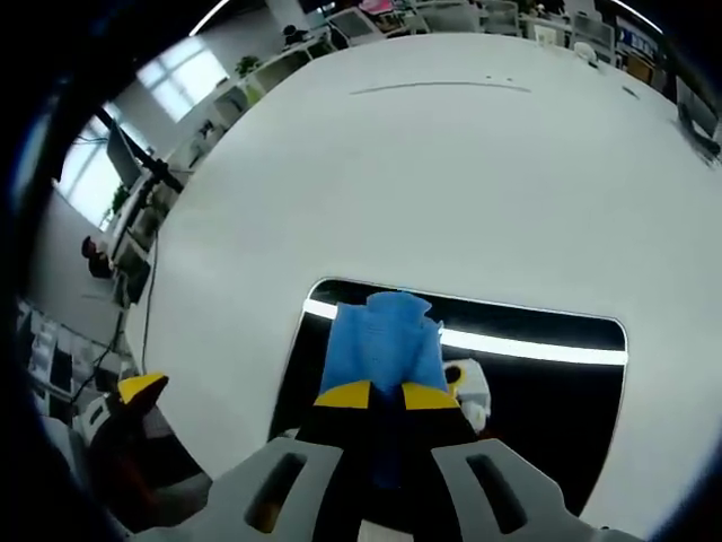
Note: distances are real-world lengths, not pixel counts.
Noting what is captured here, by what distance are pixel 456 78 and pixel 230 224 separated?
15.95 inches

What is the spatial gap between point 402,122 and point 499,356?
263 mm

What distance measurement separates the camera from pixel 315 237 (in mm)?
202

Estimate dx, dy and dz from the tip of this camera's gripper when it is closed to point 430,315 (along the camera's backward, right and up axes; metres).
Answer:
(-0.012, 0.022, 0.032)

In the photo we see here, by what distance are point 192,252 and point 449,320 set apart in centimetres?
35.4

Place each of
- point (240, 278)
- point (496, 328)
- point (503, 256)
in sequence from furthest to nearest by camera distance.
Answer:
point (240, 278) → point (503, 256) → point (496, 328)

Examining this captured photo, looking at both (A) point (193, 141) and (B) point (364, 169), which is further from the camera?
(A) point (193, 141)

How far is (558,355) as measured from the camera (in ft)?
0.341

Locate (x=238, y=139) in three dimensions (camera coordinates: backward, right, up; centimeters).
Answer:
(-42.6, -32.3, 32.3)

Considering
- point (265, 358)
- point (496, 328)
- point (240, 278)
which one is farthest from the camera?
point (240, 278)

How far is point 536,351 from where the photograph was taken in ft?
0.362

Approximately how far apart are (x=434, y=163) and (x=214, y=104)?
15.849ft

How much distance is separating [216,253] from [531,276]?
325mm

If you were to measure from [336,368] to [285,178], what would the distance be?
238 millimetres

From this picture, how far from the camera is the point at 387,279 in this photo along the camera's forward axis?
16.4 cm

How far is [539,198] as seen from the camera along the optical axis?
0.152m

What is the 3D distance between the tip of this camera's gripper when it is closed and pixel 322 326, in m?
0.061

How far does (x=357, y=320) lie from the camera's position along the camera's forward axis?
0.391 ft

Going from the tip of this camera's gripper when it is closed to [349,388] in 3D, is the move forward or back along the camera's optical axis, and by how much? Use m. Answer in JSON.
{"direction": "back", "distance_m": 0.036}

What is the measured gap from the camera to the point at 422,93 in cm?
26.6

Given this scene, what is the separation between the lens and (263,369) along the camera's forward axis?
165mm

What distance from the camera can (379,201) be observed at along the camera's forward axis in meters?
0.196

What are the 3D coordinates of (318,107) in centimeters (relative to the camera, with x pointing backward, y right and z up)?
(-34.0, -10.2, 30.2)

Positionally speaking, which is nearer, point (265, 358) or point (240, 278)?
point (265, 358)

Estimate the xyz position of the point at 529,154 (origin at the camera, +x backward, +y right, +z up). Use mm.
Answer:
(-171, 148, 117)

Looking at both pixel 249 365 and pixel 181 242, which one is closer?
pixel 249 365

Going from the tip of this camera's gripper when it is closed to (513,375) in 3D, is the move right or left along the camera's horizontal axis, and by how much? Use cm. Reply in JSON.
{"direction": "right", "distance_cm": 6.7}
